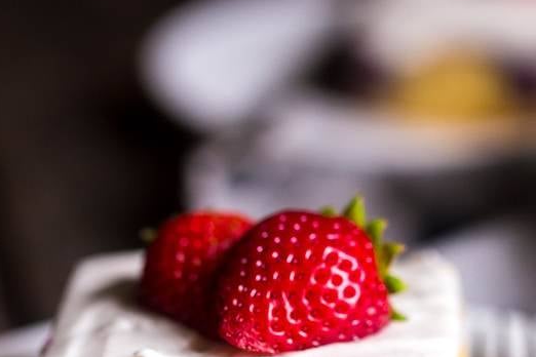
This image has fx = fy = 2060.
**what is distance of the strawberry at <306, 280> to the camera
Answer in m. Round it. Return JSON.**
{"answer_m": 0.37}

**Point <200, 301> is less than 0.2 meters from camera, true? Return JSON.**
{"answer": false}

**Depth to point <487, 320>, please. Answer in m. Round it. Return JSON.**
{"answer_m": 0.45}

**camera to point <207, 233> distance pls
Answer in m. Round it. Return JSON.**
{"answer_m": 0.39}

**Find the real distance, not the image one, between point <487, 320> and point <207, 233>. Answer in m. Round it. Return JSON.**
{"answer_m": 0.08}

